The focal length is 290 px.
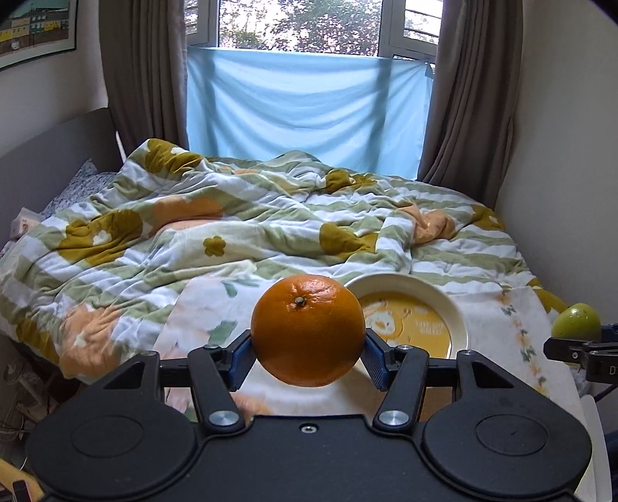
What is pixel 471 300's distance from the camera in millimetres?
447

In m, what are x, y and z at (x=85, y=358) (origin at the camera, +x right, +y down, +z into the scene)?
(-0.522, 0.207, 0.500)

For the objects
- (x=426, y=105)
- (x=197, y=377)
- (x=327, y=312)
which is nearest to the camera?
(x=197, y=377)

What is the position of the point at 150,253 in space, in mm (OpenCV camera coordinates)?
(-471, -49, 767)

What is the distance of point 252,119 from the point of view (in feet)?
4.439

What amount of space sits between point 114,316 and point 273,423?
2.320 ft

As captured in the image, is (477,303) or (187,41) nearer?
(477,303)

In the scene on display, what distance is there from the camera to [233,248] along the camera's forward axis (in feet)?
2.488

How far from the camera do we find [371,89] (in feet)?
3.987

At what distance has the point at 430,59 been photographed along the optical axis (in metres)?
1.063

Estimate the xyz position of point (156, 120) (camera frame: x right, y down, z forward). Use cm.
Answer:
(-76.7, -75.2, 116.0)

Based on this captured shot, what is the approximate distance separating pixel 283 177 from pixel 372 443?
108.3 centimetres

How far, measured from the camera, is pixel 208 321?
14.86 inches

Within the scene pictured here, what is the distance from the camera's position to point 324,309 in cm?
12.0

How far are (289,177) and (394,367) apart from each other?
3.522 ft

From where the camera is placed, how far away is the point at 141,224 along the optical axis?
2.682ft

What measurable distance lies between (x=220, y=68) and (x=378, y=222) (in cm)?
114.8

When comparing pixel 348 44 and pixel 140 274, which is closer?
pixel 140 274

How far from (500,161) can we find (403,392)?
149.6 centimetres

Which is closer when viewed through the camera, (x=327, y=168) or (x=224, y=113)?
(x=327, y=168)

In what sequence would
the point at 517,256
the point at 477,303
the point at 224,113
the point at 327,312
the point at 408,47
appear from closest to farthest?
1. the point at 327,312
2. the point at 477,303
3. the point at 517,256
4. the point at 408,47
5. the point at 224,113

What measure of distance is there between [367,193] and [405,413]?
1.091 meters

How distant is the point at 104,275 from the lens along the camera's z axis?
674 mm
